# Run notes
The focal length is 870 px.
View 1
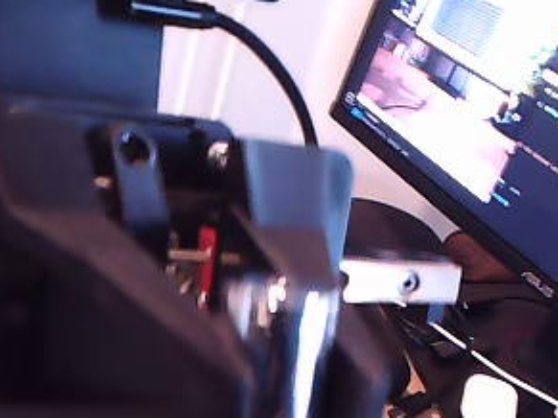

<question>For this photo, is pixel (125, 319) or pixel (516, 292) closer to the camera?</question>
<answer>Pixel (125, 319)</answer>
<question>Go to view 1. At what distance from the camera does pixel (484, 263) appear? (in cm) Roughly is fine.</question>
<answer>Approx. 97cm</answer>
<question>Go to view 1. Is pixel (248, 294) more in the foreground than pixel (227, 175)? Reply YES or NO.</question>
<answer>YES</answer>
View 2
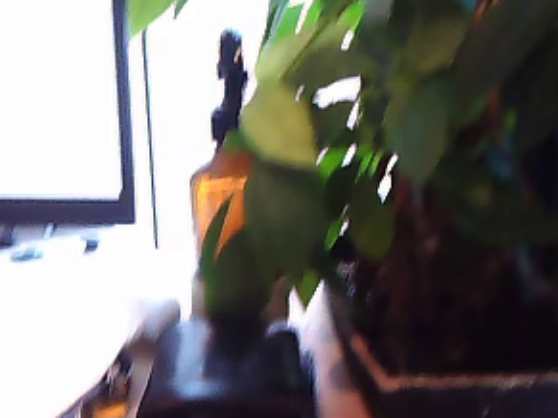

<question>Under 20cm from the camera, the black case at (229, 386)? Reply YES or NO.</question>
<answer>NO</answer>
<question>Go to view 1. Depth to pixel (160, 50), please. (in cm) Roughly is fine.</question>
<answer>Approx. 24cm</answer>
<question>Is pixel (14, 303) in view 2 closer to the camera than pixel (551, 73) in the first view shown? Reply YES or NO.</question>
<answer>YES</answer>
